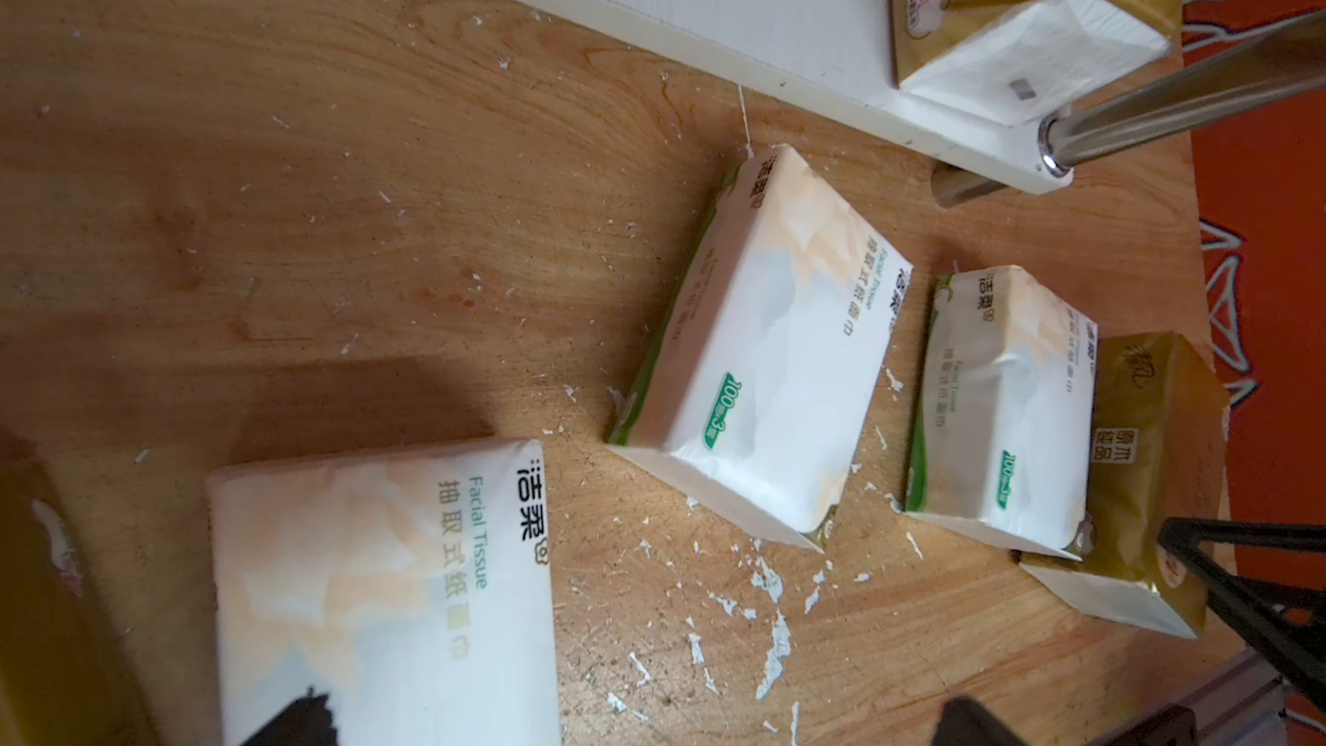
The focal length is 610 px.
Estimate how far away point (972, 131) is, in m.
0.286
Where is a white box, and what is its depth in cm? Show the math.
Location: (378, 555)
Endpoints: (222, 707), (556, 685)
Apparent size = √((556 - 222)² + (707 - 685)²) = 335 px
Real size ≈ 8.6 cm
Depth = focal length · real size / apparent size = 610 · 8.6 / 335 = 15.7 cm
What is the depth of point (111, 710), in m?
0.154
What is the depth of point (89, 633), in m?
0.156
